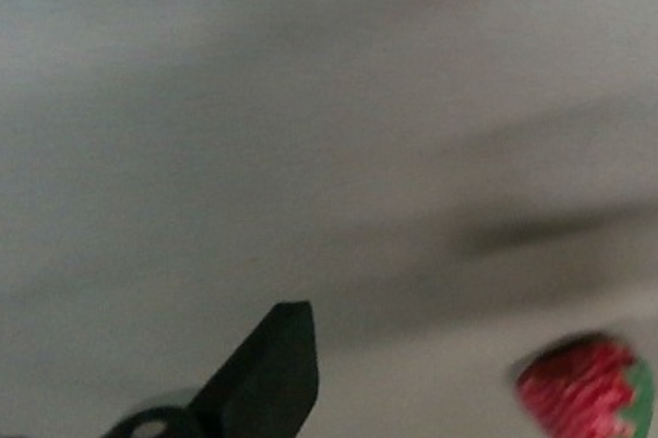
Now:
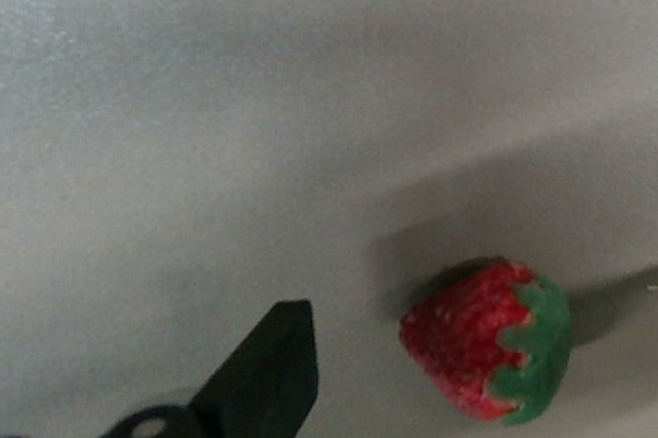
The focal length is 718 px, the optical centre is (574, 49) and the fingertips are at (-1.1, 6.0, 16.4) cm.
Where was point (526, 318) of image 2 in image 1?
[632, 396]
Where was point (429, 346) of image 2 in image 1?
[550, 414]
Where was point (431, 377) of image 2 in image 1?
[546, 437]
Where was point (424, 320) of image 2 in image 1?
[546, 389]
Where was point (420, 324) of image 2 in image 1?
[542, 391]
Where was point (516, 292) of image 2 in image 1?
[624, 373]
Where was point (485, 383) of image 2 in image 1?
out of view
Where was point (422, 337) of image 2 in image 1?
[544, 404]
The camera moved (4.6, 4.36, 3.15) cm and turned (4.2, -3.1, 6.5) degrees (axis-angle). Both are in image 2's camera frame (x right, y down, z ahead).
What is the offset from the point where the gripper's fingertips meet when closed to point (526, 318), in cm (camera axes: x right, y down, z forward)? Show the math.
In image 1: (632, 396)
Lens distortion: small
Without the rotation = (632, 396) rotated by (-4.2, 3.1, -6.5) degrees = (718, 455)
Disparity in x = 718 - 526 = 192 px
Pixels from centre = 718 - 574 = 144 px
Depth = (focal length × move right - pixels from centre × move ahead) / disparity = (718 × 4.6 - 144 × 3.15) / 192 = (3302.8 - 453.6) / 192 = 2849.2 / 192 = 14.8 cm
Right of the camera = (x - centre x) × depth / focal length = (526 - 574) × 14.8 / 718 = -1.0 cm
Down from the camera = (y - centre y) × depth / focal length = (318 - 49) × 14.8 / 718 = 5.5 cm
From the fingertips = (right, down, depth) - fingertips = (-1.0, 5.5, 14.8) - (-1.1, 6.0, 16.4) = (0.1, -0.5, -1.6) cm
Is that point where the fingertips would close? yes
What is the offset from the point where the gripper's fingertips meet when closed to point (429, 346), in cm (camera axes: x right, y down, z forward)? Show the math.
In image 1: (550, 414)
Lens distortion: small
Without the rotation = (550, 414) rotated by (-4.2, 3.1, -6.5) degrees = (635, 481)
Disparity in x = 635 - 429 = 206 px
Pixels from centre = 635 - 574 = 61 px
Depth = (focal length × move right - pixels from centre × move ahead) / disparity = (718 × 4.6 - 61 × 3.15) / 206 = (3302.8 - 192.15) / 206 = 3110.65 / 206 = 15.1 cm
Right of the camera = (x - centre x) × depth / focal length = (429 - 574) × 15.1 / 718 = -3.0 cm
Down from the camera = (y - centre y) × depth / focal length = (346 - 49) × 15.1 / 718 = 6.2 cm
From the fingertips = (right, down, depth) - fingertips = (-3.0, 6.2, 15.1) - (-1.1, 6.0, 16.4) = (-1.9, 0.2, -1.3) cm
Is that point where the fingertips would close? yes
